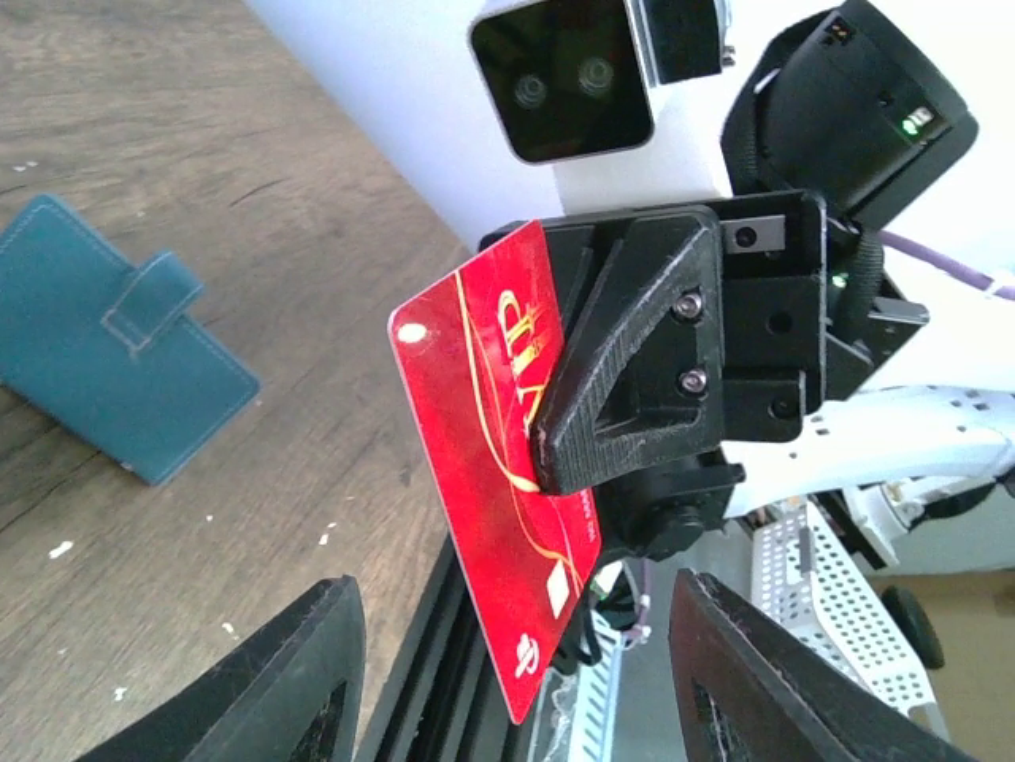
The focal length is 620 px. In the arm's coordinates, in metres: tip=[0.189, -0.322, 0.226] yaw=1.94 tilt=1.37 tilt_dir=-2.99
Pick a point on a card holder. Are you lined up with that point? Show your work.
Card holder: pixel (103, 350)
Spot straight below the gripper: below the picture
Error right in the picture ≈ -0.069 m
Error up in the picture ≈ 0.150 m
Picture right, in the arm's axes = (cos(yaw), sin(yaw)) = (cos(1.94), sin(1.94)) = (-0.361, 0.933)
Picture up, in the arm's axes = (-sin(yaw), cos(yaw)) = (-0.933, -0.361)
Move = error right × picture right + error up × picture up = -0.069 × (-0.361, 0.933) + 0.150 × (-0.933, -0.361) = (-0.115, -0.119) m
New position = tip + move = (0.189, -0.322) + (-0.115, -0.119) = (0.074, -0.441) m
Length of the move = √((-0.115)² + (-0.119)²) = 0.165 m
Lined up (within 0.02 m)? 0.165 ≥ 0.02, so no
